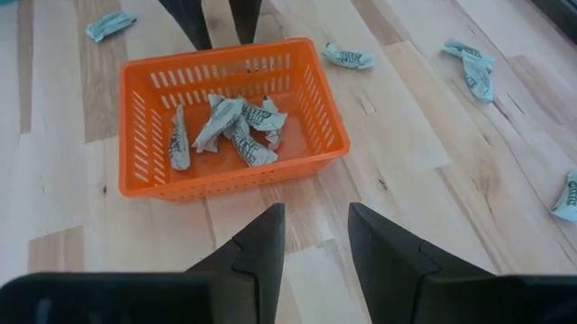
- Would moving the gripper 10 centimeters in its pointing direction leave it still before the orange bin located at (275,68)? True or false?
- true
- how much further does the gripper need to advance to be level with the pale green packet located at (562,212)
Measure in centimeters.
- 11.4 centimeters
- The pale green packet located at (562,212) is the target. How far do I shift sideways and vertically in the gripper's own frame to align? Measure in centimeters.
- 21.5 centimeters right / 6.6 centimeters down
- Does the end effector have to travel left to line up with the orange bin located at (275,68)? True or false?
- true
